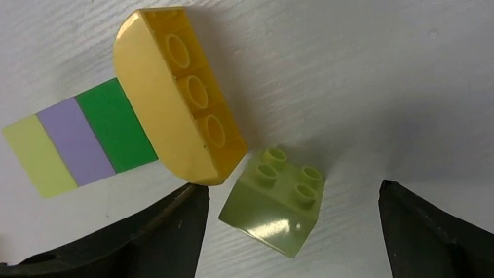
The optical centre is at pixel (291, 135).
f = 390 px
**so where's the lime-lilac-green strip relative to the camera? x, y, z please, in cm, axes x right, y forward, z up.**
(-7.7, 13.7, -0.1)

